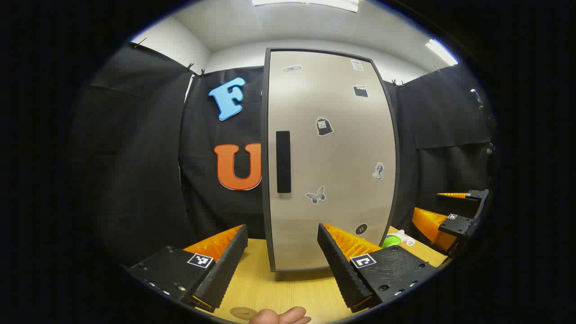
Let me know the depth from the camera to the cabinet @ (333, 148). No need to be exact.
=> The depth is 13 in.
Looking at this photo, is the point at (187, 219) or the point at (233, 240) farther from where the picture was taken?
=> Looks like the point at (187, 219).
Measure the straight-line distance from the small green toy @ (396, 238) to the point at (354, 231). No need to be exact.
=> 14 in
